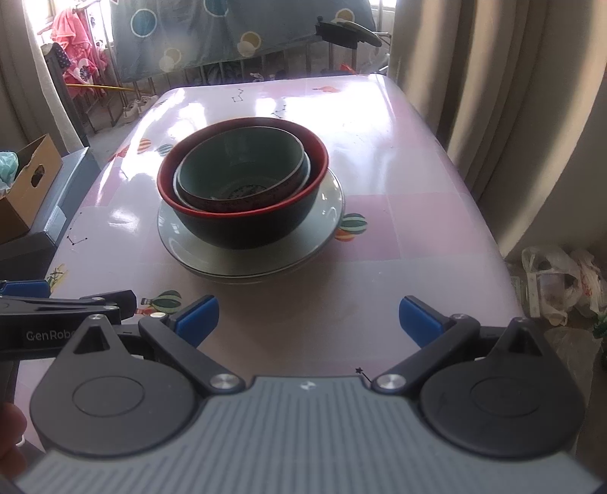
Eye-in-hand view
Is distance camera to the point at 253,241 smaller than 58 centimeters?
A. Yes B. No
A
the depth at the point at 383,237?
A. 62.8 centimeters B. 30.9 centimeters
B
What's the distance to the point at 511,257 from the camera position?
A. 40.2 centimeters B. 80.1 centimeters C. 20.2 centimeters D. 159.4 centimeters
B
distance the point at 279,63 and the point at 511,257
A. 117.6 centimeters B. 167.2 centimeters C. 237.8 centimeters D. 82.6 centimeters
B
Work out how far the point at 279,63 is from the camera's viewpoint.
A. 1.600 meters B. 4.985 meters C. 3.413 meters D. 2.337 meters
A
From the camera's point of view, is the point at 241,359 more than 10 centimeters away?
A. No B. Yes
B
